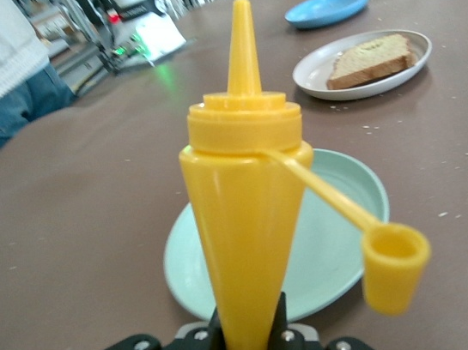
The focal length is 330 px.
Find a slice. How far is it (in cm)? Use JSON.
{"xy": [376, 58], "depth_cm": 45.3}
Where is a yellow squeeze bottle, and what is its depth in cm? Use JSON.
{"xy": [245, 198], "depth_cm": 9.8}
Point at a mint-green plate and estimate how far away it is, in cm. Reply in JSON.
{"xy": [325, 264], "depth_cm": 26.4}
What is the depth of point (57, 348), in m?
0.287
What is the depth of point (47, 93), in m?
0.840
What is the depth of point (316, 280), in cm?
25.4
